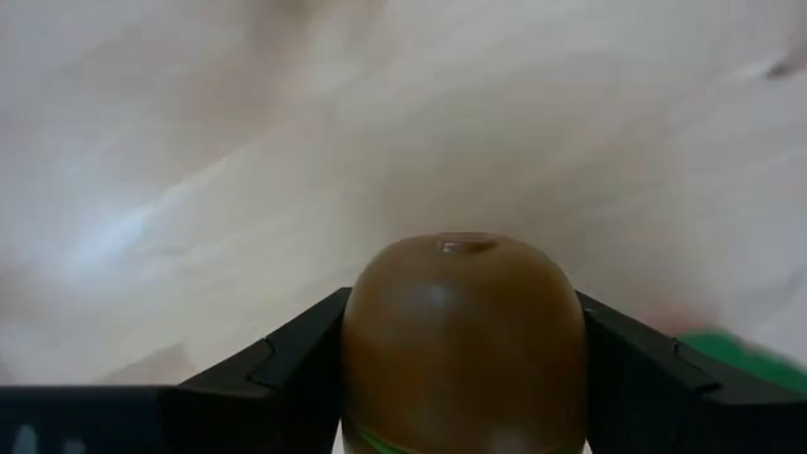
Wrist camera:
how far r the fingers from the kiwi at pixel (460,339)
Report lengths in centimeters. 4.3
